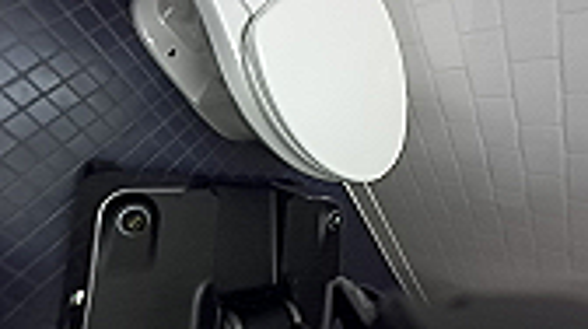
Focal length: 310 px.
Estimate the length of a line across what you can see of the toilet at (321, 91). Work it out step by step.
Physical size ≈ 56.5 cm
Edge pixels: (183, 91), (404, 91)
Size in the image = 404 − 183 = 221 px
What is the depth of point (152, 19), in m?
0.768
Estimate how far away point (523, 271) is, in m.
1.057
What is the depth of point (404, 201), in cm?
121.1
